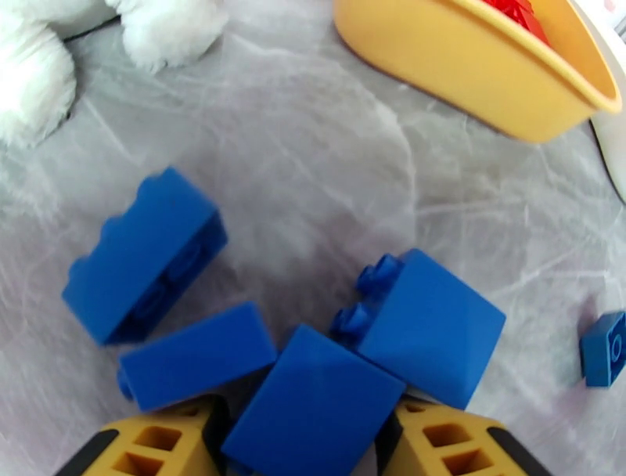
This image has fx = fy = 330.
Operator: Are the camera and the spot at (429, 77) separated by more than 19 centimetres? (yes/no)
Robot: no
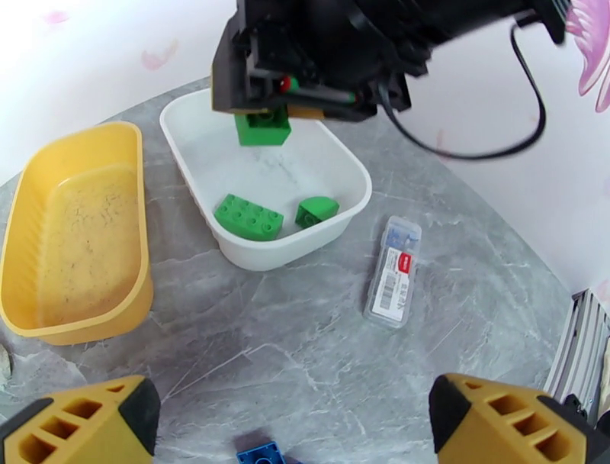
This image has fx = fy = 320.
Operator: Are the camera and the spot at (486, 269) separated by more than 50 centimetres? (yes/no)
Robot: no
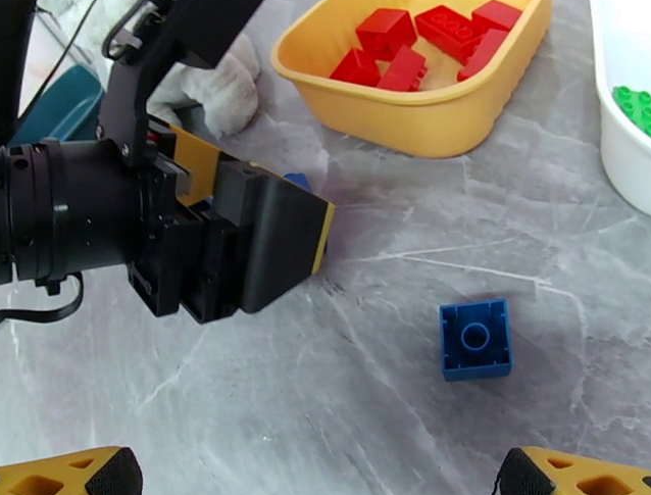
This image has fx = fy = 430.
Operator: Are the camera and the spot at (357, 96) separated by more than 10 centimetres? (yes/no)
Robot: yes
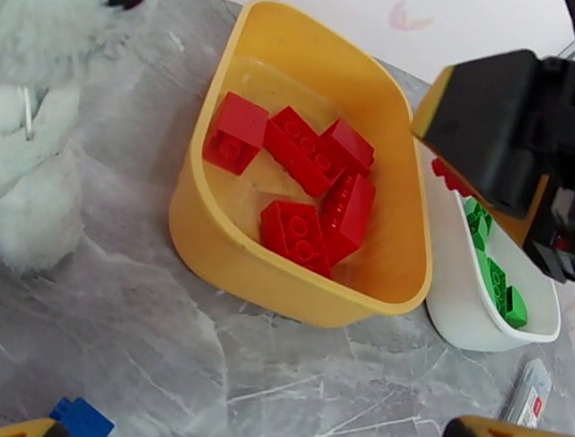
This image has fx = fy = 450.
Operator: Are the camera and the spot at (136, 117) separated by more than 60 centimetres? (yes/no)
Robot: no
